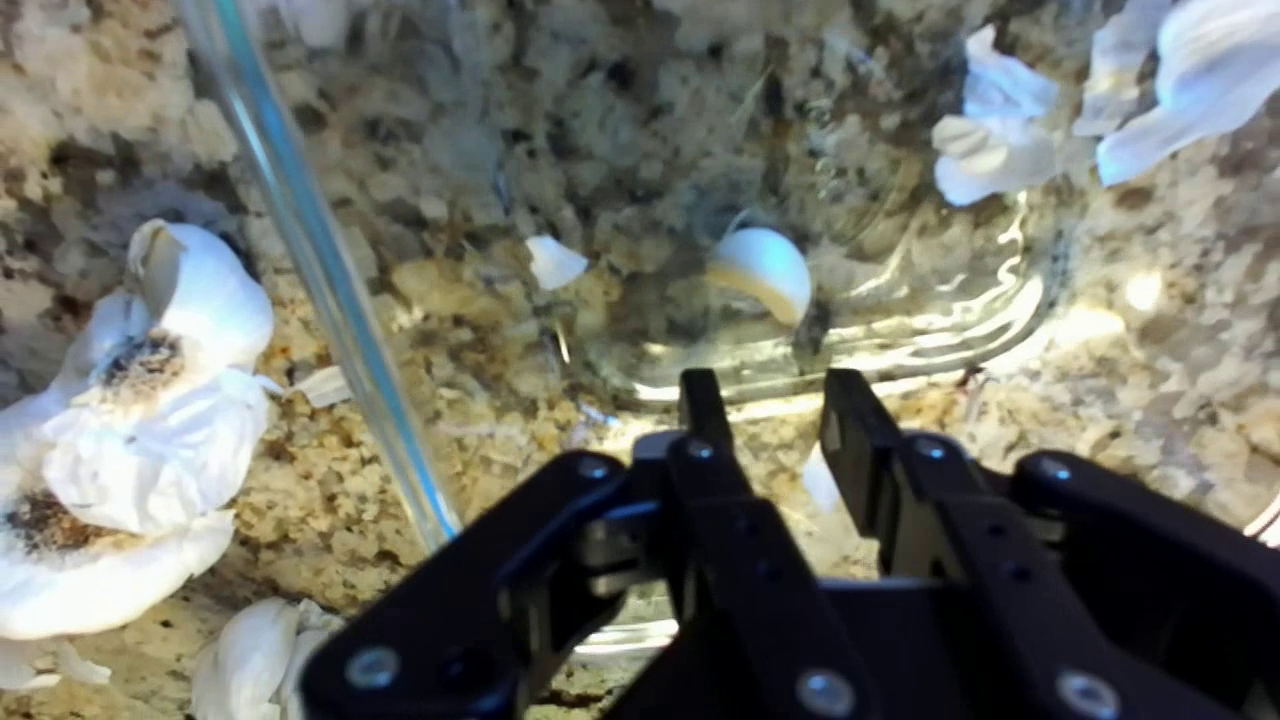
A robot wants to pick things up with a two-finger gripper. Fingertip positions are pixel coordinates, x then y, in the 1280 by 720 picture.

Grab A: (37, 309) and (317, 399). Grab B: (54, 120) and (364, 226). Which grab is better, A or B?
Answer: A

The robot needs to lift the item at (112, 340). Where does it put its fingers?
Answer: [[36, 322], [318, 412]]

